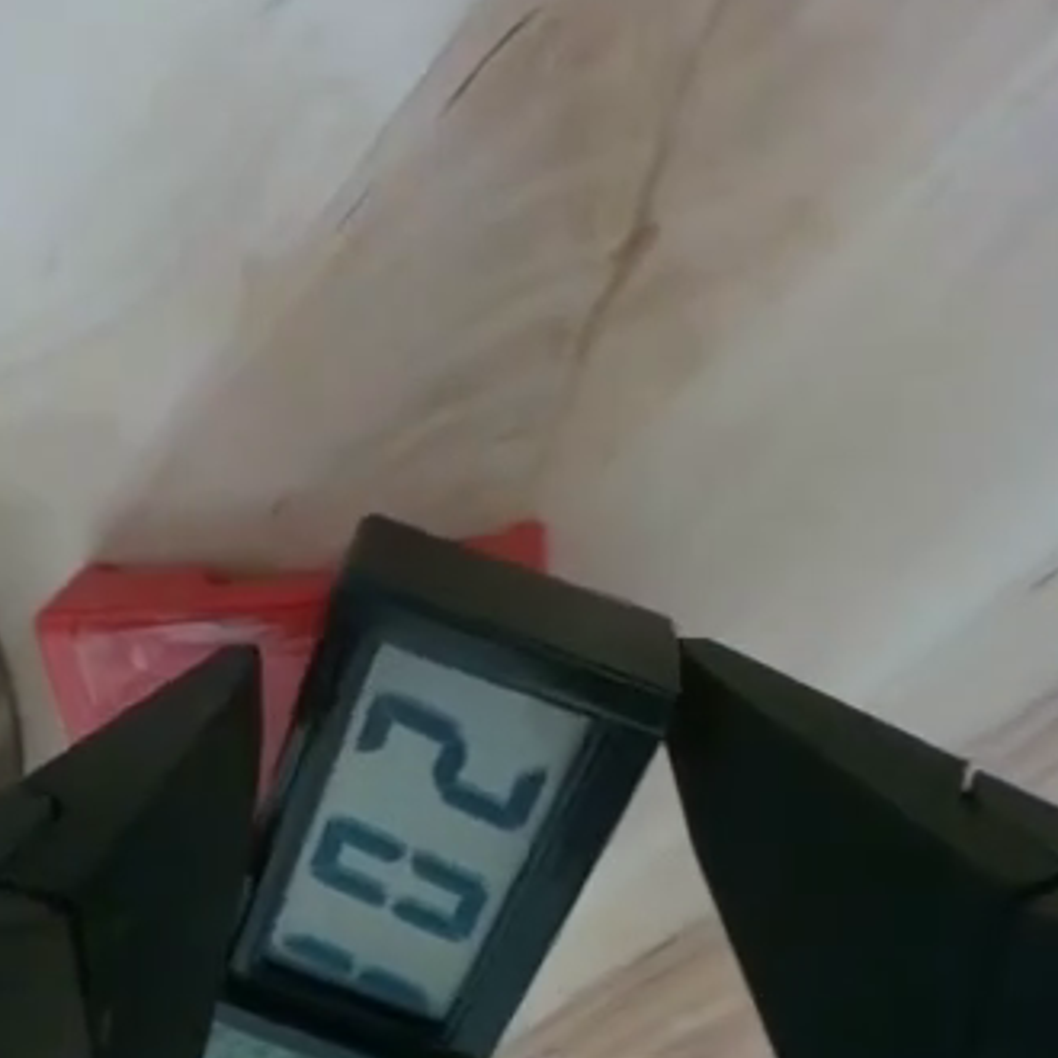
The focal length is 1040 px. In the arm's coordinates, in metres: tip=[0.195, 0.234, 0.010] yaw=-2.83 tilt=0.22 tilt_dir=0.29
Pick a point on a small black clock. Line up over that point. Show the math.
Small black clock: pixel (424, 819)
Where the gripper would land: (477, 689)
Offset right in the image ≈ -0.003 m
Offset up in the image ≈ -0.006 m
Image right, in the arm's axes = (cos(yaw), sin(yaw)) = (cos(-2.83), sin(-2.83)) = (-0.952, -0.307)
Image up, in the arm's axes = (-sin(yaw), cos(yaw)) = (0.307, -0.952)
Move = offset right × image right + offset up × image up = -0.003 × (-0.952, -0.307) + (-0.006) × (0.307, -0.952) = (0.001, 0.007) m
Target = tip + move = (0.195, 0.234) + (0.001, 0.007) = (0.196, 0.241) m
Length of the move = √(0.001² + 0.007²) = 0.007 m
Lined up to begin with (within 0.02 m)? 0.007 < 0.02, so yes
